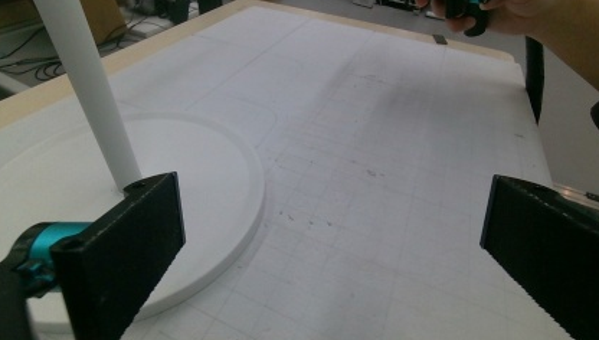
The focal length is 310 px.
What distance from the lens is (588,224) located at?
0.060m

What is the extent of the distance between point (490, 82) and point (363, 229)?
35.3 centimetres

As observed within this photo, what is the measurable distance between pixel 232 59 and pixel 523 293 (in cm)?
41.8

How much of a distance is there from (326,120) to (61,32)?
24.4cm

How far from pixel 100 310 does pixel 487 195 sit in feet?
0.989

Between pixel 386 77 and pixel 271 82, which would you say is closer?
pixel 271 82

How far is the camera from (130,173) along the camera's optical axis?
0.233 m

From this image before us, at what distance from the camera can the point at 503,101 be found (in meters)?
0.411

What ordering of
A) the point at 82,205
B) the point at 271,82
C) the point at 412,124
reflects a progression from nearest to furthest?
the point at 82,205 < the point at 412,124 < the point at 271,82

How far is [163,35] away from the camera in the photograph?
1.621ft

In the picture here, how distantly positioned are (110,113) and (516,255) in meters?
0.220

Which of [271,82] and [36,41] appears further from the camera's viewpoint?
[36,41]

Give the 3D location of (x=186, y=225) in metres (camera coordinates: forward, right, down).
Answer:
(0.222, -0.080, 0.039)

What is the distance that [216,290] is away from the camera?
0.653 feet

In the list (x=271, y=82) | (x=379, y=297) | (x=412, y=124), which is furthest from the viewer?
(x=271, y=82)

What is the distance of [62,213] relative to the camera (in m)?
0.221

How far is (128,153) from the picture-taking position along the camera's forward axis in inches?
8.80

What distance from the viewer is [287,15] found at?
608 millimetres

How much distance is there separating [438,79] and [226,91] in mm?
297

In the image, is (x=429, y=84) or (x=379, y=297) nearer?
(x=379, y=297)

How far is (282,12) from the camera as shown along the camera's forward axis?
0.621 meters

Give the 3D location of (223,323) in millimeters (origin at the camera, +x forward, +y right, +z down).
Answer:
(185, -45, 91)

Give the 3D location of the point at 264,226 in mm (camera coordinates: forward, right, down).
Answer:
(238, -27, 43)
